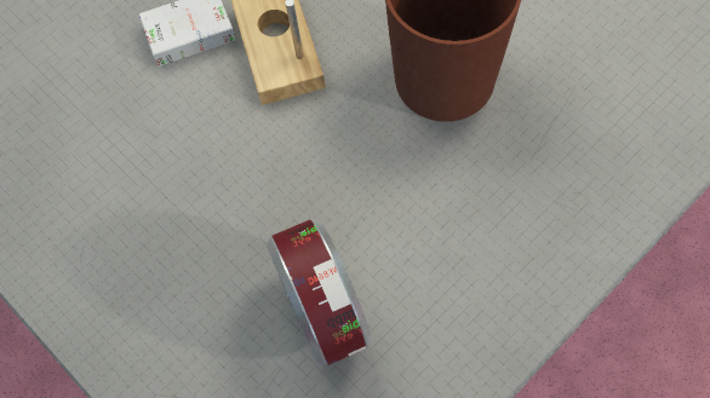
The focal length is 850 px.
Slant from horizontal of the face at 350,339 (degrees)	68
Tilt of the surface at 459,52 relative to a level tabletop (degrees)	87
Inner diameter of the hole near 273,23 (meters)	0.024
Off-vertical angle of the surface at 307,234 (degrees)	55
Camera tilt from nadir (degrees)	24
